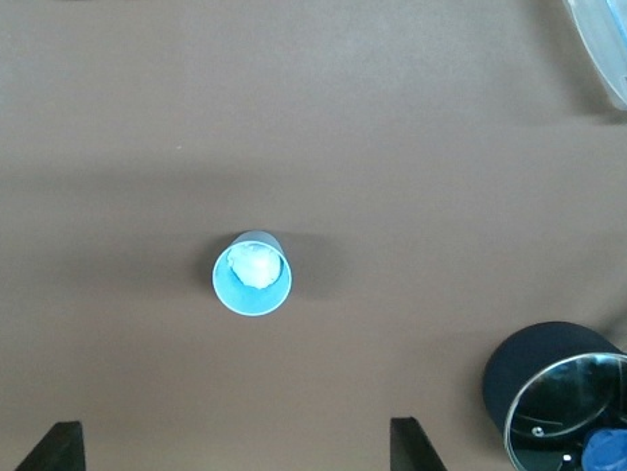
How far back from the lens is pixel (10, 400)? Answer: About 0.618 m.
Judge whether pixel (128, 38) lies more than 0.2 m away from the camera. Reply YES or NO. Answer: YES.
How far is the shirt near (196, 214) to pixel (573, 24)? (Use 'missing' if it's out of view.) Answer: missing
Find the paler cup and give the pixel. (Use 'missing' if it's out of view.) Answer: (252, 276)
